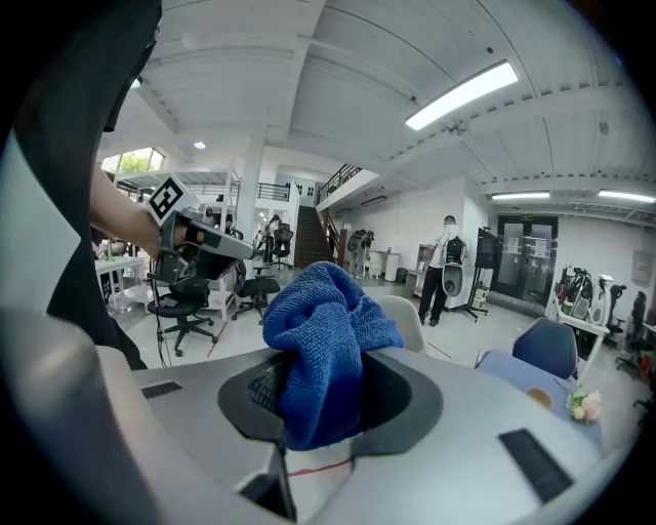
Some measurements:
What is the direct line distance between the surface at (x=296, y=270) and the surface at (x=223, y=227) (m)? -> Approx. 2.74 m
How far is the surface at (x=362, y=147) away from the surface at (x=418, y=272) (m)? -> Approx. 2.88 m
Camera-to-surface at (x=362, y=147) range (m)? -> Approx. 2.54 m
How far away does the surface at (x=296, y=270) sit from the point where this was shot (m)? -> Approx. 4.36 m
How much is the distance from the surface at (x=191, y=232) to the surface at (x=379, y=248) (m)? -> Approx. 5.44 m
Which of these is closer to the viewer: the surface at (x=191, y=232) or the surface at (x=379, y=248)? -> The surface at (x=191, y=232)
